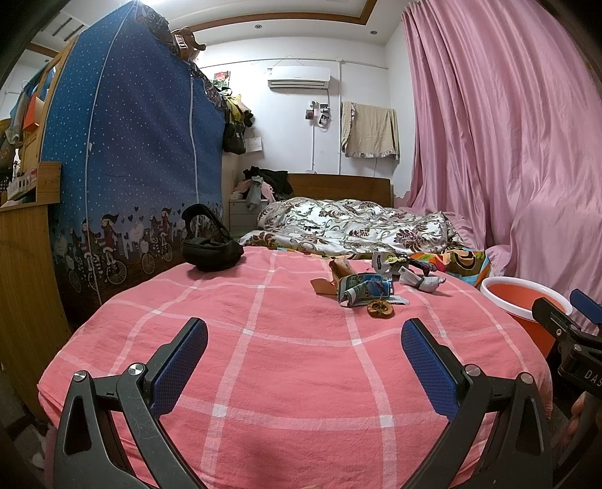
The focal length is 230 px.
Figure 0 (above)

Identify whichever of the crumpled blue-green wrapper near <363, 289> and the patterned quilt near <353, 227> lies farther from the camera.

patterned quilt

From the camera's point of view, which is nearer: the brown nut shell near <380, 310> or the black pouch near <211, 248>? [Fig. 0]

brown nut shell

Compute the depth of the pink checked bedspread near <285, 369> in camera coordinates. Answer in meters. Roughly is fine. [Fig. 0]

0.17

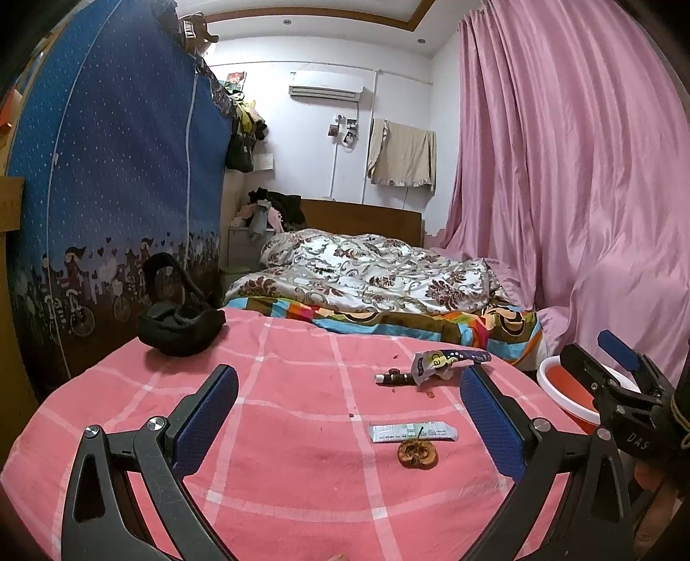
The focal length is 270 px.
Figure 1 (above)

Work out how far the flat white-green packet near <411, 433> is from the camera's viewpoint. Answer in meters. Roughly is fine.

0.19

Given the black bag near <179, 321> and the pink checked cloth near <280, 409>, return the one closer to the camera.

pink checked cloth

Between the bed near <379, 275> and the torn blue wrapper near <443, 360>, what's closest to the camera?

torn blue wrapper

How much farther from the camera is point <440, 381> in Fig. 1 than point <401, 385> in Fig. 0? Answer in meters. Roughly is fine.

0.14

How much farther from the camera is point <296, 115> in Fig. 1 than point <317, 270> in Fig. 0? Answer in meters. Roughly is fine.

1.90

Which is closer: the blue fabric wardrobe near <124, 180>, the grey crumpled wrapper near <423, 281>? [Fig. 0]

grey crumpled wrapper

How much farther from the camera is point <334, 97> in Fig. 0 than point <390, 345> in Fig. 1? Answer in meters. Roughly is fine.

2.05

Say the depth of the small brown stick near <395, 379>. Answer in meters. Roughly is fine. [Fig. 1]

0.28

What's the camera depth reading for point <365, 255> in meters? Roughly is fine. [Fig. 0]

0.82

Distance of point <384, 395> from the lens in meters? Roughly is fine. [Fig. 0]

0.13

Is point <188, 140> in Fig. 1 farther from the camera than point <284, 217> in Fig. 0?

No

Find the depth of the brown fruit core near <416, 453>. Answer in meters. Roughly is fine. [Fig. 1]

0.17

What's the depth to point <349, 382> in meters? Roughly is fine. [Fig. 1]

0.28

